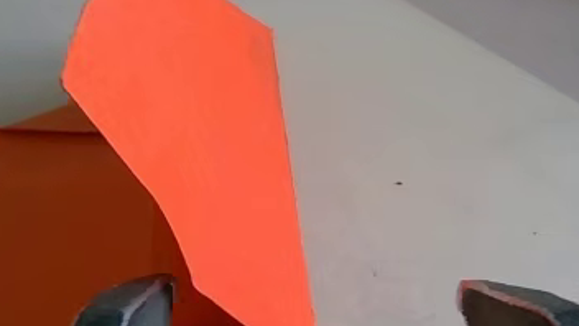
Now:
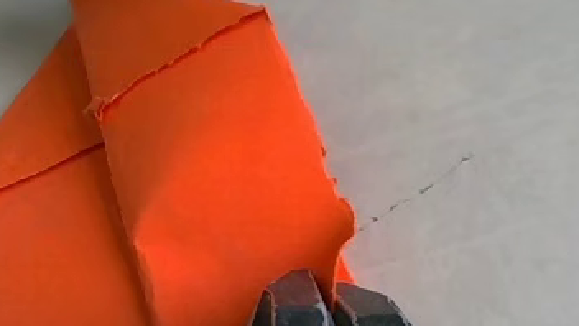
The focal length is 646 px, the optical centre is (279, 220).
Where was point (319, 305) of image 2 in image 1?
on the gripper
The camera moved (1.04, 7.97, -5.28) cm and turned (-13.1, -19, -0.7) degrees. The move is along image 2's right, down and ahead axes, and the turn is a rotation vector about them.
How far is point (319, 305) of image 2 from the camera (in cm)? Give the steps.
Same point in image 1: it moves with the camera, so can't triangulate
Depth: about 8.1 cm
